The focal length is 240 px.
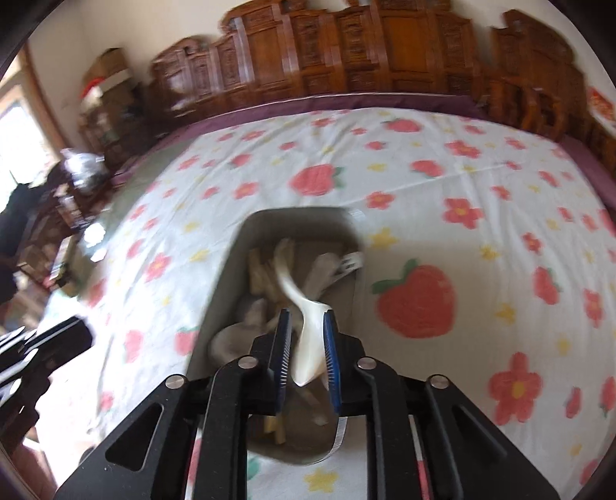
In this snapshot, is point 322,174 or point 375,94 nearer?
point 322,174

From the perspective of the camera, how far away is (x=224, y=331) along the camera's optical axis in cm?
19.0

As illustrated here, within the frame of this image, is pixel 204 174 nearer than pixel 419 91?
Yes

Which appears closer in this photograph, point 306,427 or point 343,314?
point 306,427

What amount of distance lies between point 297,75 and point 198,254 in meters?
1.137

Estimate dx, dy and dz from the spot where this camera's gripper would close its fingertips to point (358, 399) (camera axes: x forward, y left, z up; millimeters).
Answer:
(-65, -15, -8)

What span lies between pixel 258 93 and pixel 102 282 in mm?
1220

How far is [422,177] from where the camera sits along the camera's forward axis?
11.66 inches

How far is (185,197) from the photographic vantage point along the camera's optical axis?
1.340 ft

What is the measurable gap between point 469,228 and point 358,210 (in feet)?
0.460

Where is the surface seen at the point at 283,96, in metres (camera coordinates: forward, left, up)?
(1.046, 0.121, 0.872)

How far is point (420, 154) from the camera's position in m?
0.330

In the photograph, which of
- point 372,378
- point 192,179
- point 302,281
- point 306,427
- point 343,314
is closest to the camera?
point 372,378

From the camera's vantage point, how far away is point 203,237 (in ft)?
1.050

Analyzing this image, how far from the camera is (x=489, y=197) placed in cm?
24.8

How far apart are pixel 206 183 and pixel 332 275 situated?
0.336 meters

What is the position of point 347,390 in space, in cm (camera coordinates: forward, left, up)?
(6.8, -1.3, -4.3)

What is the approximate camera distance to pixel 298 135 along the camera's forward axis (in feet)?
1.466

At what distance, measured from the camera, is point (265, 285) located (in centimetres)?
23.0

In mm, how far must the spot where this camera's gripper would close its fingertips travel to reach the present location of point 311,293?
86

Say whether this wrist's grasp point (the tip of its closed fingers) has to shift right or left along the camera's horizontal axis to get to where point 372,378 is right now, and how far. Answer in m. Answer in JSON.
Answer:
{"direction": "right", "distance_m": 0.020}

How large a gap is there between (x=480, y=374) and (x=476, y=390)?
1.5 cm

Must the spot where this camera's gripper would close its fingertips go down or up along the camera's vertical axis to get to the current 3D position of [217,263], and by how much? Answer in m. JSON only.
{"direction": "up", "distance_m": 0.031}

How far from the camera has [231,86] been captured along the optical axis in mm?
1061

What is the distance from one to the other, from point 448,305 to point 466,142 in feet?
1.150

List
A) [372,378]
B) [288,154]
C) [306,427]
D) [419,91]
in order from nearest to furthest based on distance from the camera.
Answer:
1. [372,378]
2. [306,427]
3. [288,154]
4. [419,91]

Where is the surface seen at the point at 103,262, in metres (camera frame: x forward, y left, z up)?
(0.372, 0.438, -0.006)
